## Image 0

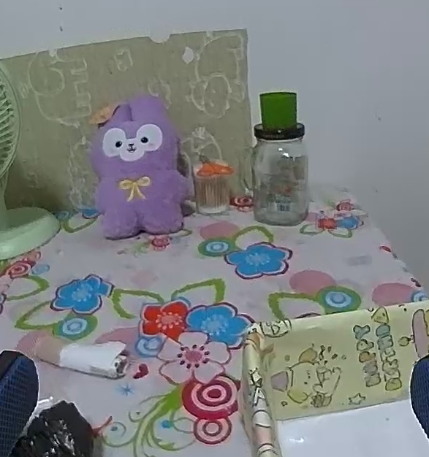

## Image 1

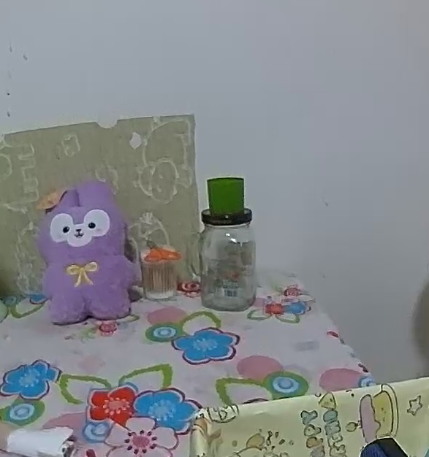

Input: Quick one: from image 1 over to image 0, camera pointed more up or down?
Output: Down.
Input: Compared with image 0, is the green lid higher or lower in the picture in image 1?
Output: Lower.
